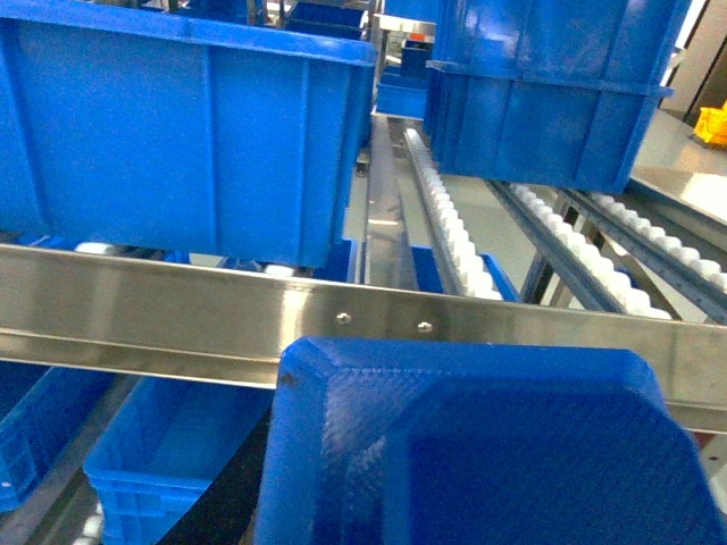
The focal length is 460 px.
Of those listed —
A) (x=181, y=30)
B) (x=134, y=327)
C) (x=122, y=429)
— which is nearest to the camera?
(x=181, y=30)

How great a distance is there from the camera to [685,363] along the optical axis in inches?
13.48

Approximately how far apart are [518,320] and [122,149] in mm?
305

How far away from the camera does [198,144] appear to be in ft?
1.050

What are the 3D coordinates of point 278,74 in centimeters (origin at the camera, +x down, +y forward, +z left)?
(-13.6, 29.6, 6.1)

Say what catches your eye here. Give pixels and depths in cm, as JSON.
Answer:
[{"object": "steel shelf rail", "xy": [169, 307], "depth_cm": 31.1}]

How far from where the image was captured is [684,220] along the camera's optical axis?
0.692m

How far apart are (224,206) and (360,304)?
0.423 ft

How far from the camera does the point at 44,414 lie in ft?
2.360

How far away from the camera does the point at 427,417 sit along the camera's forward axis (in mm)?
62

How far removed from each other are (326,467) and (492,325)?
0.917 ft

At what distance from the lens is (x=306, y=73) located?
29.3 centimetres

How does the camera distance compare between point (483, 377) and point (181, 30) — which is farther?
point (181, 30)

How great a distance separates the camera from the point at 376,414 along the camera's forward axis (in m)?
0.064

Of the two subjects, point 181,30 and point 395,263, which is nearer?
point 181,30

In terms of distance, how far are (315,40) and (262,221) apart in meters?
0.131

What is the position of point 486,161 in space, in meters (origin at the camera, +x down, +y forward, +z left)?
(-0.203, 0.757, -0.186)

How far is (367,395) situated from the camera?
0.220ft
